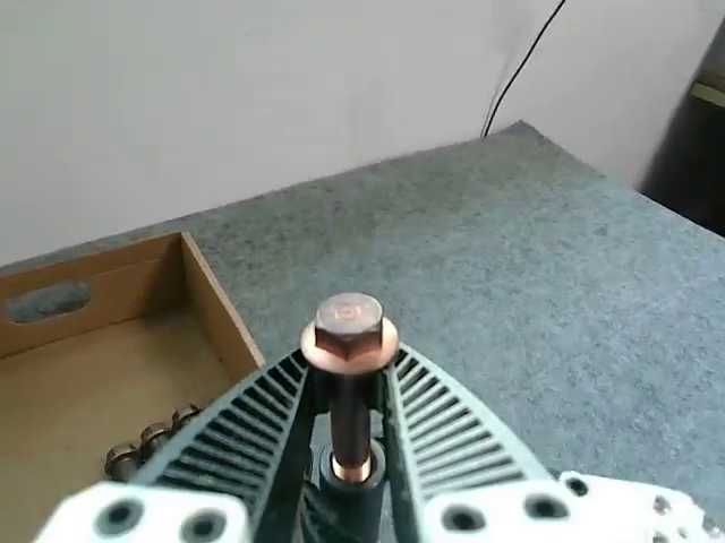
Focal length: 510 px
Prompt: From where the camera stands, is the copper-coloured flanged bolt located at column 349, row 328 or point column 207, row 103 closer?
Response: The copper-coloured flanged bolt located at column 349, row 328

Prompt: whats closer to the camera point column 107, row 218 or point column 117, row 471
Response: Point column 117, row 471

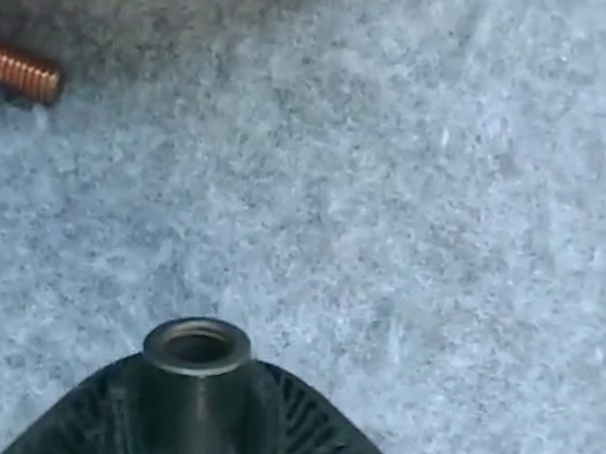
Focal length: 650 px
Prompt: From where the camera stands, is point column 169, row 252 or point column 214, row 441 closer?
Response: Point column 214, row 441

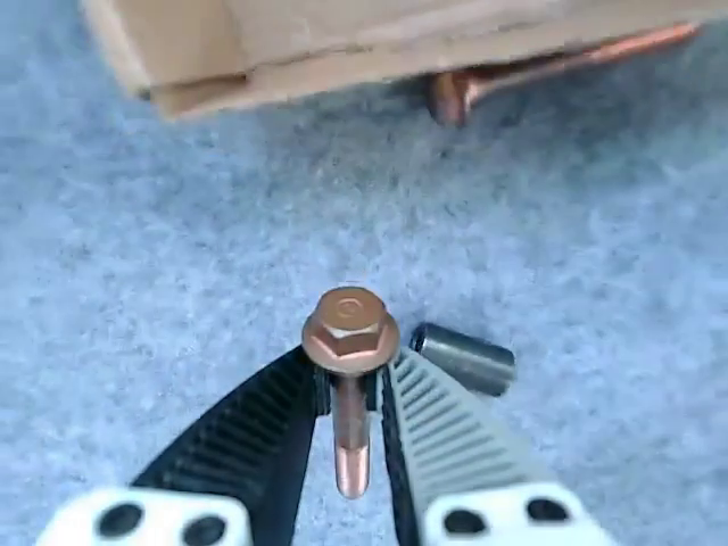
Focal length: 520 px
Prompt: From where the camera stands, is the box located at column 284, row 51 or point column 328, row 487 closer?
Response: The box located at column 284, row 51

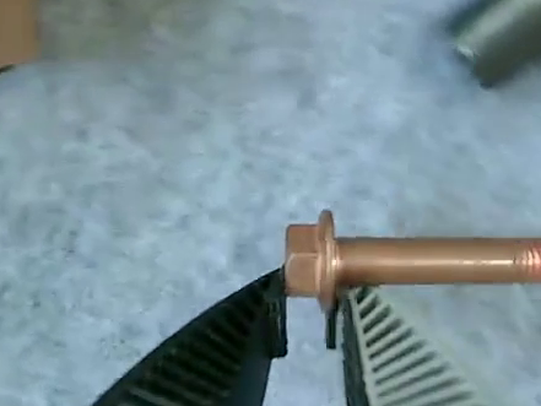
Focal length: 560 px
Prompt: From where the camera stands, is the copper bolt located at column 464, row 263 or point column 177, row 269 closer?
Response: The copper bolt located at column 464, row 263

